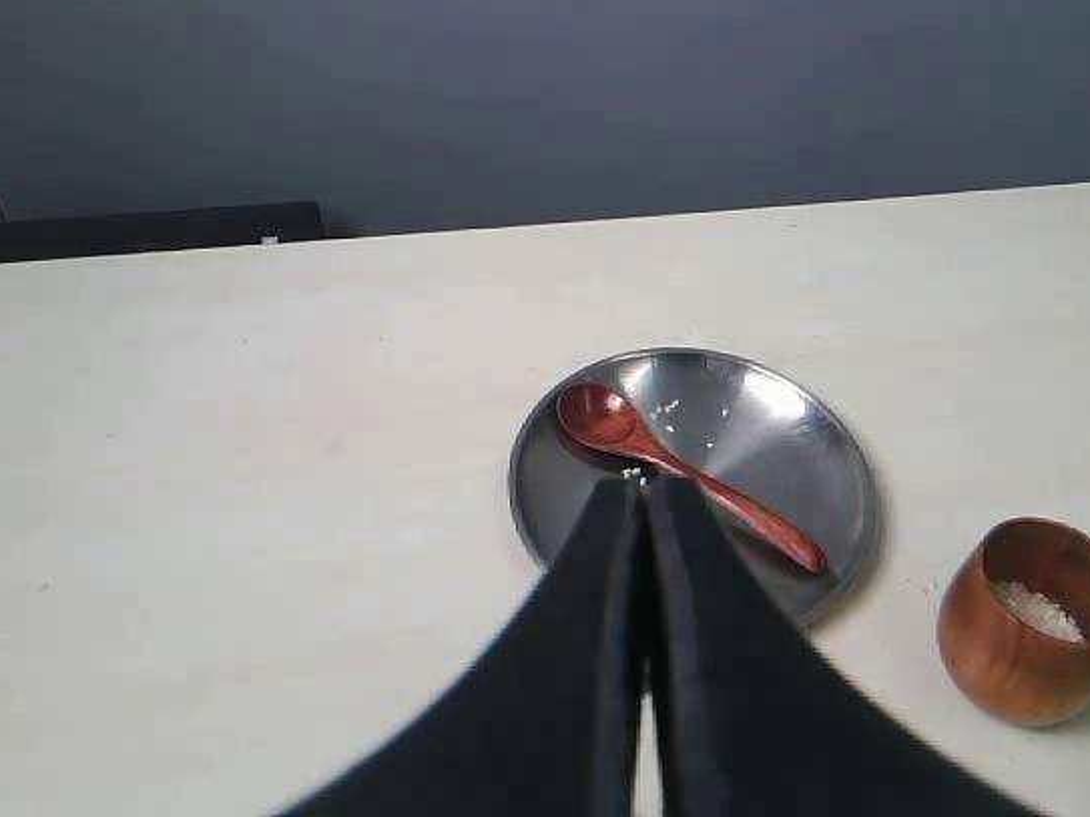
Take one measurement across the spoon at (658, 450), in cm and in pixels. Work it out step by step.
Real size ≈ 16.0 cm
Endpoints: (559, 395), (804, 532)
Size in the image = √((804 − 559)² + (532 − 395)²) = 281 px
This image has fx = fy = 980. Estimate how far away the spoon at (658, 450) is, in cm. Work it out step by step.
Depth = focal length × real size / size in the image = 980 × 16.0 / 281 = 55.8 cm
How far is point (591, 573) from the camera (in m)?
0.092
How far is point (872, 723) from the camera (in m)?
0.068
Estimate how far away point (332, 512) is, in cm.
53.2
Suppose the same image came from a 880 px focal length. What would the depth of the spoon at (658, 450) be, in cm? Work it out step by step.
Depth = focal length × real size / size in the image = 880 × 16.0 / 281 = 50.1 cm
